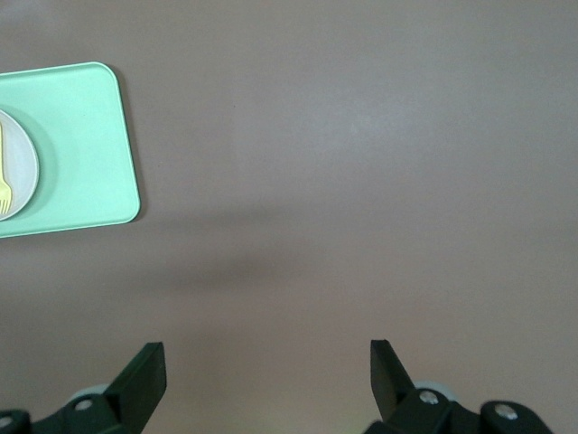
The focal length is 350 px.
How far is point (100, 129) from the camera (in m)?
0.581
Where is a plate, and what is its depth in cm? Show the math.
Pixel: (21, 158)
Endpoints: (19, 124), (19, 211)
Size in pixels = 211 - 124 = 87 px
Actual size: about 14.6 cm
Depth = focal length * actual size / size in pixels = 350 * 14.6 / 87 = 58.7 cm
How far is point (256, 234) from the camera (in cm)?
60.6
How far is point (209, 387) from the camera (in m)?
0.654
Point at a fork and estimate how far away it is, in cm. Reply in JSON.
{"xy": [4, 189], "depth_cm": 59.0}
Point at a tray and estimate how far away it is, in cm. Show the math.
Pixel: (67, 108)
Endpoints: (51, 68), (71, 228)
Size in pixels = sqrt((71 - 51)^2 + (228 - 68)^2) = 161 px
Actual size: about 26.7 cm
Depth = focal length * actual size / size in pixels = 350 * 26.7 / 161 = 58.0 cm
